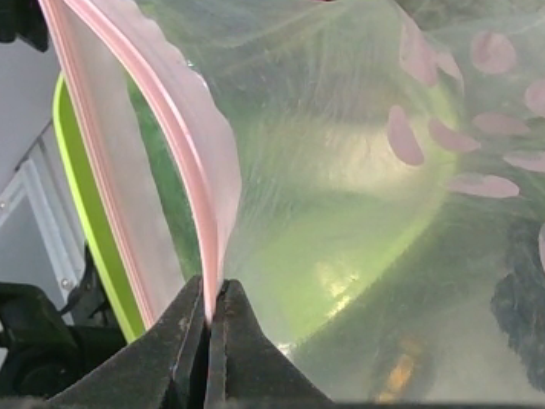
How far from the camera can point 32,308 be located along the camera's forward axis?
489 millimetres

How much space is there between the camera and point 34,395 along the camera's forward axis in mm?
472

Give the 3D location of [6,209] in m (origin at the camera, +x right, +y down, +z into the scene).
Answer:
(-0.307, 0.005, 0.751)

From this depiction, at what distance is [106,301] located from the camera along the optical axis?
0.59 metres

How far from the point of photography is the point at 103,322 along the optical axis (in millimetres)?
592

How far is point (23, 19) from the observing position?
12.23 inches

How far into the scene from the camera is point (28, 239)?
0.71 m

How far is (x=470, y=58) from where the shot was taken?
423 millimetres

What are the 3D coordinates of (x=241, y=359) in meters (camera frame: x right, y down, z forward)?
(-0.005, 0.022, 0.094)

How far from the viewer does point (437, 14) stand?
1.533ft

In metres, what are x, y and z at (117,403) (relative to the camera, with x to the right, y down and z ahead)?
(-0.018, 0.023, 0.077)

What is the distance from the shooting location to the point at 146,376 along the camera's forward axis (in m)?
0.09
